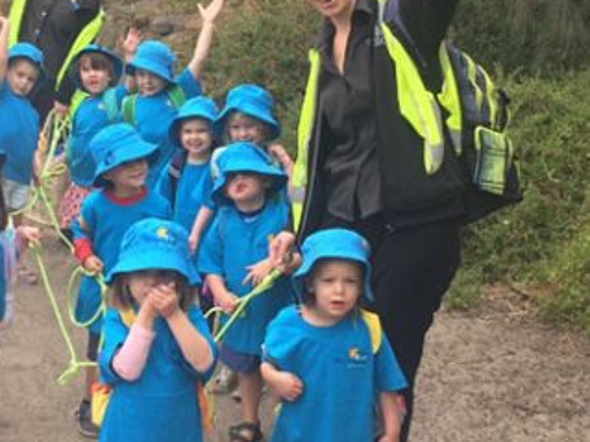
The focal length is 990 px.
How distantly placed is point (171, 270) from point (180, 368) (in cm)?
33

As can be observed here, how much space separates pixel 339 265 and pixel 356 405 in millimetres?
455

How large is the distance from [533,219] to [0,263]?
12.7 feet

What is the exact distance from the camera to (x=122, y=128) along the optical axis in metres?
4.12

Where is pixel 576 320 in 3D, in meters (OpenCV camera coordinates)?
(1.58, 0.56, 5.91)

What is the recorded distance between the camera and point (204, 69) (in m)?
10.0

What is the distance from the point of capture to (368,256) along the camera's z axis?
3.17 metres

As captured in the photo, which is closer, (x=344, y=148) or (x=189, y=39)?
(x=344, y=148)

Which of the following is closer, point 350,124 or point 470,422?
point 350,124

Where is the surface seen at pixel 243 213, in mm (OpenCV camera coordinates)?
(-216, -31, 4082)

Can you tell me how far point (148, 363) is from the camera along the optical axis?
2.96m

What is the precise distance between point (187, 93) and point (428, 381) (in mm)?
2047

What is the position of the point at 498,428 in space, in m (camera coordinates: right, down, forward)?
(0.93, 0.96, 4.82)

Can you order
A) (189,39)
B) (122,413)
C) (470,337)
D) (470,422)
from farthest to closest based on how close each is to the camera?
(189,39) → (470,337) → (470,422) → (122,413)

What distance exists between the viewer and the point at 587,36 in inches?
330

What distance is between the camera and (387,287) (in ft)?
10.8

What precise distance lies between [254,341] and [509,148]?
1.39 meters

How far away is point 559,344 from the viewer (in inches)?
225

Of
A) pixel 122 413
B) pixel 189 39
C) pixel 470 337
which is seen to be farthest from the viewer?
pixel 189 39

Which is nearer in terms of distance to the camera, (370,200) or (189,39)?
(370,200)

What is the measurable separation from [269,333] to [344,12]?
41.1 inches

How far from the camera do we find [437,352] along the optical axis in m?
5.55

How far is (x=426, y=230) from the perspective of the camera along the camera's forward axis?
3.19m
